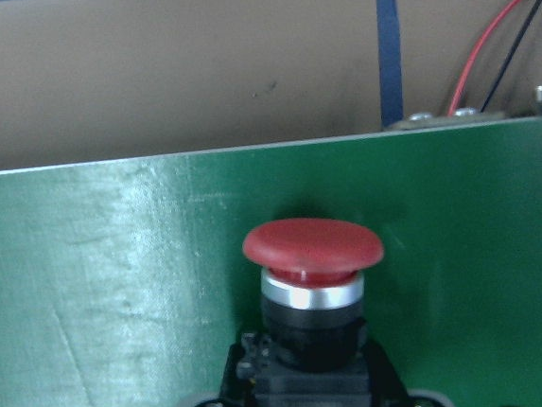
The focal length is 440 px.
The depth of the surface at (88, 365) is 6.6 inches.
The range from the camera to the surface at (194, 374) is 6.6 inches.
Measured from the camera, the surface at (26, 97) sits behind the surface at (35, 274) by 2.7 inches.
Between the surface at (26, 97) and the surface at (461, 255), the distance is 8.9 inches.
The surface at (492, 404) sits 6.5 inches from the camera.
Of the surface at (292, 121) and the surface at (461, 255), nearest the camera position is the surface at (461, 255).
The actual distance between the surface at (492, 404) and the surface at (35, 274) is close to 7.1 inches.
